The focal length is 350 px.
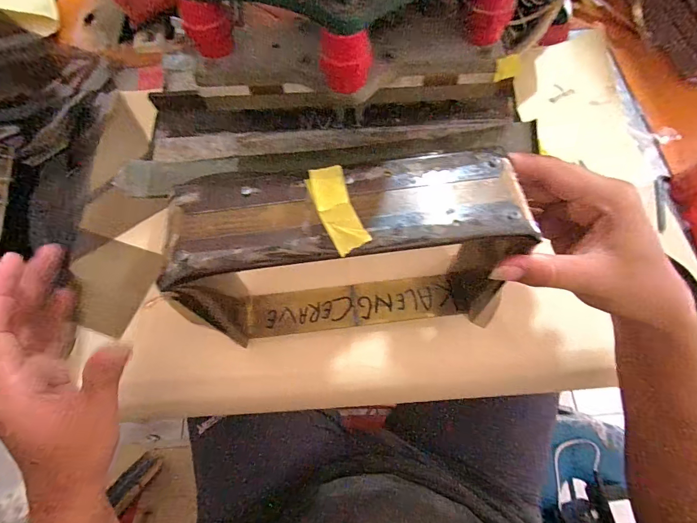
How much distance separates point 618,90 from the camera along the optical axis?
0.465 m

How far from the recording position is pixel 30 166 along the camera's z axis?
1.483 ft

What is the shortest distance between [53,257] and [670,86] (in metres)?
0.739

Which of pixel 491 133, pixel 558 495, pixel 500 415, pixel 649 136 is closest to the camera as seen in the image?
pixel 491 133

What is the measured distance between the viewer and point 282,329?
0.361m

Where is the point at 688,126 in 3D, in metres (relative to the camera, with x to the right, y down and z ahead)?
(0.453, -0.180, 0.467)

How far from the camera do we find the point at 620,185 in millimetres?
223

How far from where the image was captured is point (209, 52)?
287 millimetres

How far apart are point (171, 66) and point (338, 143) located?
0.213 metres

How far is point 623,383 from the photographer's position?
0.977ft

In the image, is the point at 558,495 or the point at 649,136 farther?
the point at 558,495

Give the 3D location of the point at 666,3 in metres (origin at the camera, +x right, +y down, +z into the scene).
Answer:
(0.435, -0.352, 0.480)

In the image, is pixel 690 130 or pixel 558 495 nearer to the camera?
pixel 690 130

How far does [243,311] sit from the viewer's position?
0.367 meters

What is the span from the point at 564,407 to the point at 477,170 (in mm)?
795

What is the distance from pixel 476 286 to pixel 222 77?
1.003ft

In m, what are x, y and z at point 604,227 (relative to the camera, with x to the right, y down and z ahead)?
(0.167, -0.022, 0.230)

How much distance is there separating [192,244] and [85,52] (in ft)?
1.791

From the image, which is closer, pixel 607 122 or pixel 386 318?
pixel 386 318

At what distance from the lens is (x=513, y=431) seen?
1.682 feet

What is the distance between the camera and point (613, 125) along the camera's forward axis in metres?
0.442

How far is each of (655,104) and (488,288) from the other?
39.9 centimetres

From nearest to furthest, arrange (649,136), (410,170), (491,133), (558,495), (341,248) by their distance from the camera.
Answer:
1. (341,248)
2. (410,170)
3. (491,133)
4. (649,136)
5. (558,495)
